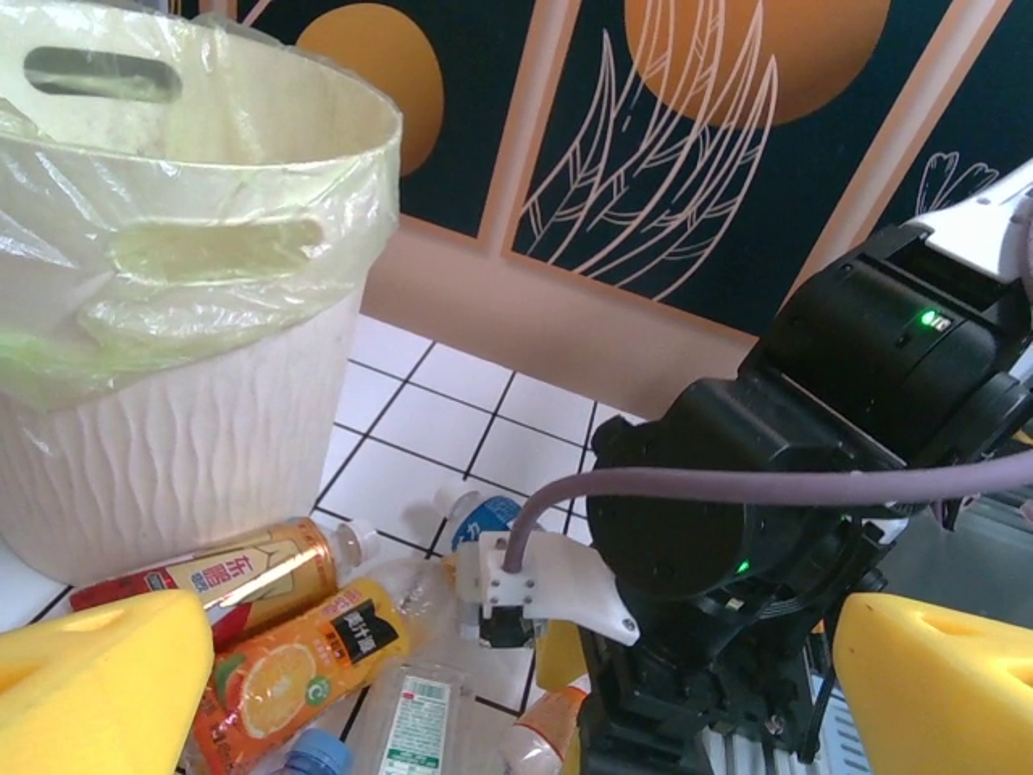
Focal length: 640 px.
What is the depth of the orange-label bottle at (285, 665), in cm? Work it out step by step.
Actual size ≈ 5.1 cm
Endpoints: (263, 635), (319, 711)
Size in the image = √((319 - 263)² + (711 - 635)²) = 94 px
Depth = focal length · actual size / size in the image = 640 · 5.1 / 94 = 34.7 cm
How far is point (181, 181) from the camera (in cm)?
25.0
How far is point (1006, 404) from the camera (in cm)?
21.3
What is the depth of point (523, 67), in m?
0.642
